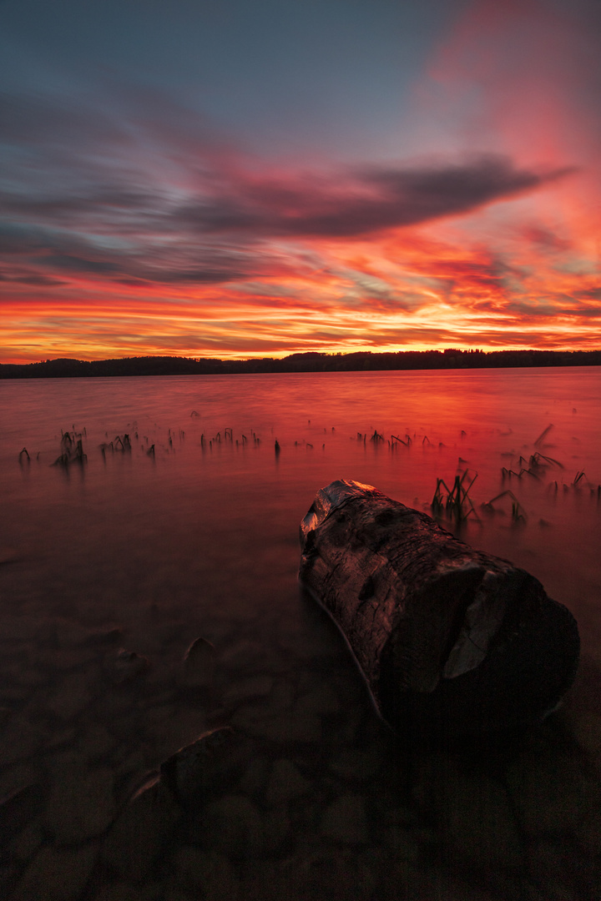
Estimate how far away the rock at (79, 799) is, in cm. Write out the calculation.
Endpoints: (80, 764), (80, 841)
True size ≈ 11.6 cm
Apparent size = 841 - 764 = 77 px
Focal length ≈ 410 px
Distance from the camera = focal length * true size / apparent size = 410 * 11.6 / 77 = 61.8 cm
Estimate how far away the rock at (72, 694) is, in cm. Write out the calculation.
Endpoints: (88, 677), (56, 715)
True size ≈ 9.9 cm
Apparent size = sqrt((88 - 56)^2 + (715 - 677)^2) = 50 px
Distance from the camera = focal length * true size / apparent size = 410 * 9.9 / 50 = 81.2 cm
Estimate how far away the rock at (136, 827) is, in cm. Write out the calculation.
Endpoints: (165, 779), (108, 866)
True size ≈ 14.7 cm
Apparent size = sqrt((165 - 108)^2 + (866 - 779)^2) = 104 px
Distance from the camera = focal length * true size / apparent size = 410 * 14.7 / 104 = 58.0 cm
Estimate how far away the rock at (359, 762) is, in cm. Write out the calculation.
Endpoints: (329, 765), (381, 763)
True size ≈ 8.6 cm
Apparent size = sqrt((381 - 329)^2 + (765 - 763)^2) = 52 px
Distance from the camera = focal length * true size / apparent size = 410 * 8.6 / 52 = 67.8 cm
